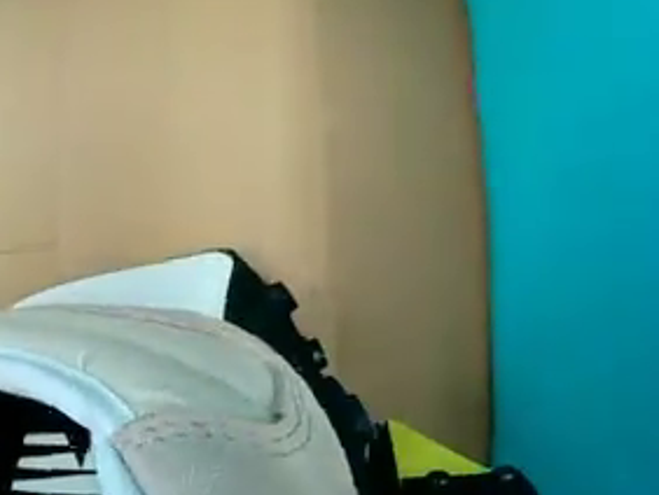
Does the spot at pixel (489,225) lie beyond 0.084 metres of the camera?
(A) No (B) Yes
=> (B)
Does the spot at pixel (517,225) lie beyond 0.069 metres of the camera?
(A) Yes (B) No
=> (A)
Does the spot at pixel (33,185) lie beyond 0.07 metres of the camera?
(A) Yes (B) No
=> (A)
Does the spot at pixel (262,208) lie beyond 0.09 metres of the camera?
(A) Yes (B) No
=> (A)
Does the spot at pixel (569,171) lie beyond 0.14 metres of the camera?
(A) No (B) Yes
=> (A)
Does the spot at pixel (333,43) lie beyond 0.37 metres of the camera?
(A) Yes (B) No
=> (B)
